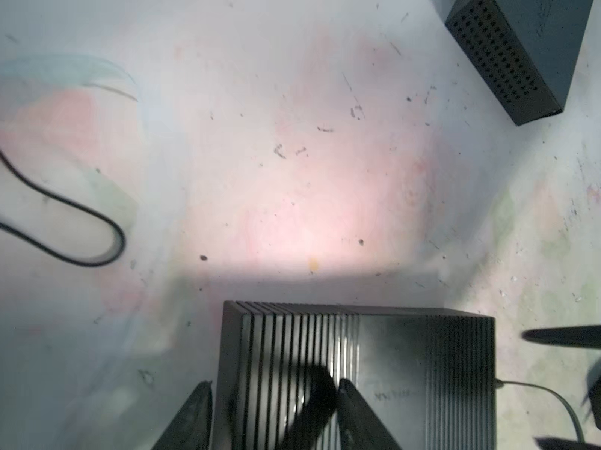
Estimate depth: point x=477, y=408. 126 millimetres
How far apart are point x=282, y=92 and point x=477, y=408 in real space, point to point? 172 millimetres
Find the depth of point x=46, y=153. 82 millimetres
How far back from the lens is point x=256, y=268? 112 millimetres
